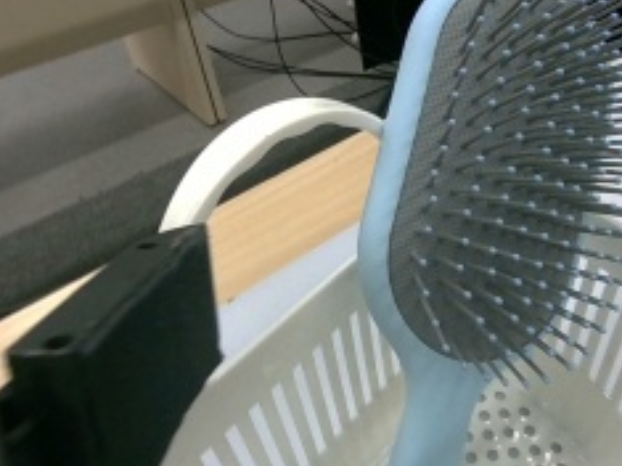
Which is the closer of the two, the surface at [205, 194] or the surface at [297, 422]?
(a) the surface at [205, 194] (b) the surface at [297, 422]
(a) the surface at [205, 194]
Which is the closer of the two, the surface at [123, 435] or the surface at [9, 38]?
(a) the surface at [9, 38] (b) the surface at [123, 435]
(b) the surface at [123, 435]
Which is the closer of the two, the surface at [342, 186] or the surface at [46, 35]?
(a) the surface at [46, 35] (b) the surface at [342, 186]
(b) the surface at [342, 186]
